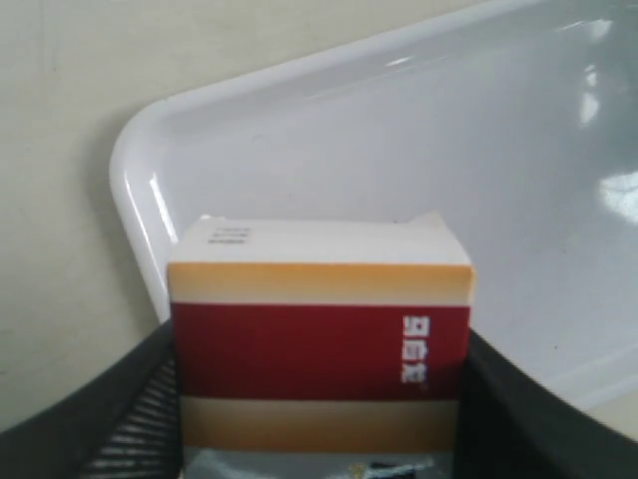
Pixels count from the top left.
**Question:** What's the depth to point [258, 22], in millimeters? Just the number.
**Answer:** 207

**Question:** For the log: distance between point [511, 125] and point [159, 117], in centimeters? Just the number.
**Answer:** 15.5

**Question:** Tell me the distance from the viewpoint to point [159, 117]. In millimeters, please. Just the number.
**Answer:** 195

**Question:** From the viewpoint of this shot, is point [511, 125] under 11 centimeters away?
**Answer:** Nope

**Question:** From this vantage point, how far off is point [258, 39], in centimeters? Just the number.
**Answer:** 20.7

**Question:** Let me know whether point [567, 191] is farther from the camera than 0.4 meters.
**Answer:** Nope

